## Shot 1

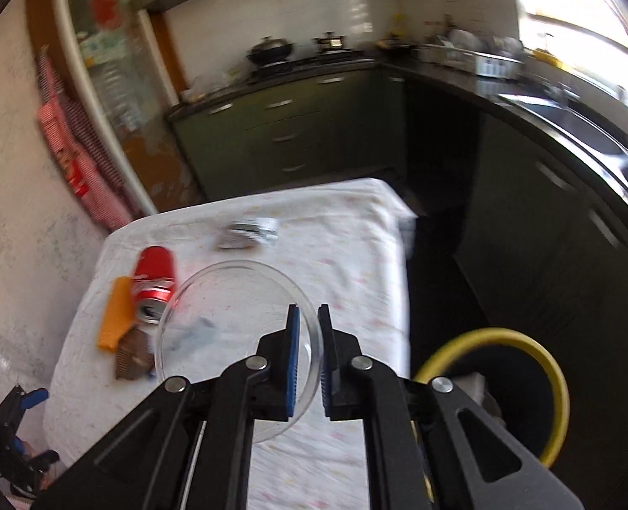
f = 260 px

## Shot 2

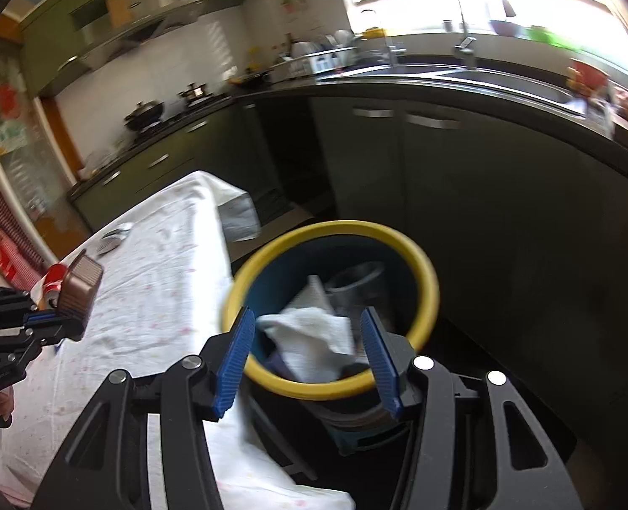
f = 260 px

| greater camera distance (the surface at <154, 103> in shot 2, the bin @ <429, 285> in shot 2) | surface at <154, 103> in shot 2 |
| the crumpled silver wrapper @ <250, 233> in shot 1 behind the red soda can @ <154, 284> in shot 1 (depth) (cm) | 8 |
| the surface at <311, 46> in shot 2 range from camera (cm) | 109 |
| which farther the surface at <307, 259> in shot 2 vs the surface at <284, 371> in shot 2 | surface at <307, 259> in shot 2 |
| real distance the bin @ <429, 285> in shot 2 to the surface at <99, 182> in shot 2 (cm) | 178 |
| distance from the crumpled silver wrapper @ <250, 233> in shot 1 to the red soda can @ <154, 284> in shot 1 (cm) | 16 |
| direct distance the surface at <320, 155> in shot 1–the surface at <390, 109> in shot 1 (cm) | 53 |
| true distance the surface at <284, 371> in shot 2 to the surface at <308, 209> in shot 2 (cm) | 122 |
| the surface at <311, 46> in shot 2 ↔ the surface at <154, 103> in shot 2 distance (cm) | 108 |
